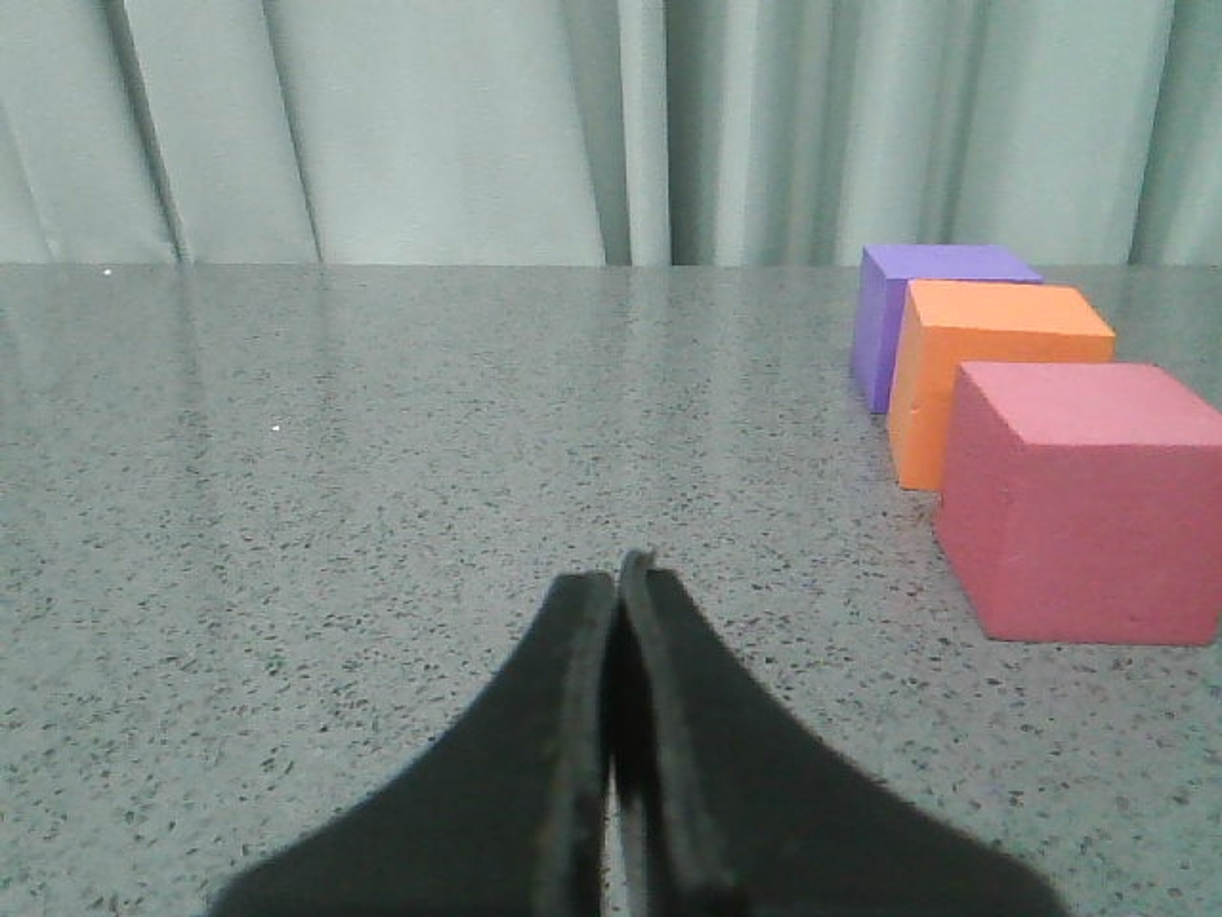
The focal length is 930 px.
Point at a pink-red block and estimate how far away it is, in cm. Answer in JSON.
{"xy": [1079, 514], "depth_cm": 23.6}
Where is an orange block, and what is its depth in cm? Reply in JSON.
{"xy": [957, 319], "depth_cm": 31.8}
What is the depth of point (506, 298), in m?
0.57
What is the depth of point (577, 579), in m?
0.12
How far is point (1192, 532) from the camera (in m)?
0.24
